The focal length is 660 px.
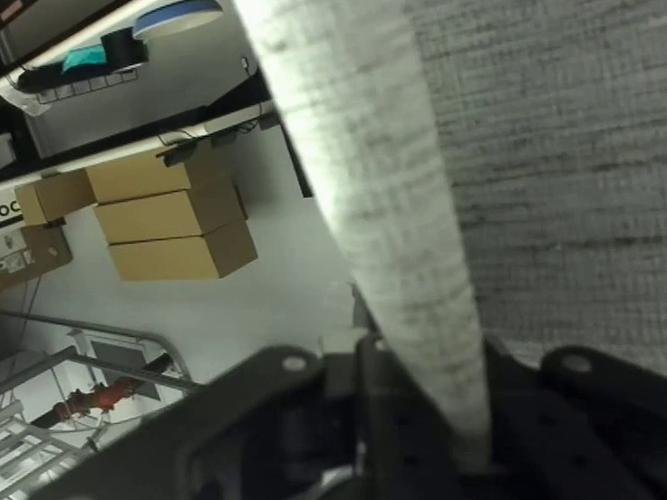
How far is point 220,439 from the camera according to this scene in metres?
0.099

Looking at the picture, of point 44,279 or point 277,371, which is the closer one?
point 277,371

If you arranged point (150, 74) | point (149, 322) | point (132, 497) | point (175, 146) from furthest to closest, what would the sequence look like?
point (149, 322)
point (150, 74)
point (175, 146)
point (132, 497)

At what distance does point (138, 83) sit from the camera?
87.99 inches

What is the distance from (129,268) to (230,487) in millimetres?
2023

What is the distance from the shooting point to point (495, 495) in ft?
0.310

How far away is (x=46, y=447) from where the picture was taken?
226.0 centimetres

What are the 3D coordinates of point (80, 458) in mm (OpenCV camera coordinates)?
(-849, 702, 2173)

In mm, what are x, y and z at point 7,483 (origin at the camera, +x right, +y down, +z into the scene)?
(-1080, 777, 2128)

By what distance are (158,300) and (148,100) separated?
34.77 inches

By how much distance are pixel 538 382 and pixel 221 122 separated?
1.479m

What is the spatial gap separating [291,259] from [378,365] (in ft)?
6.727

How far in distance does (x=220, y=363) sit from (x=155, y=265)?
78.0 centimetres

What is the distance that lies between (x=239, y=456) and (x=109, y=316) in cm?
312.0

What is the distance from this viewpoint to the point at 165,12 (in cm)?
155.3

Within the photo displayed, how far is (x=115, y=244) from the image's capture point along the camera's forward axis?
203.4cm

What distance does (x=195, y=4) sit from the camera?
1563 mm

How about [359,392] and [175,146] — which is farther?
[175,146]

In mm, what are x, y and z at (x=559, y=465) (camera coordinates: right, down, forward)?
(29, 28, 92)

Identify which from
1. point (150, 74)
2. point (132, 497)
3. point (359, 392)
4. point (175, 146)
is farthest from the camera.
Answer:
point (150, 74)

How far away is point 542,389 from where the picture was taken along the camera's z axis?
0.386 feet

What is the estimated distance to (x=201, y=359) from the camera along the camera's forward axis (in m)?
2.663
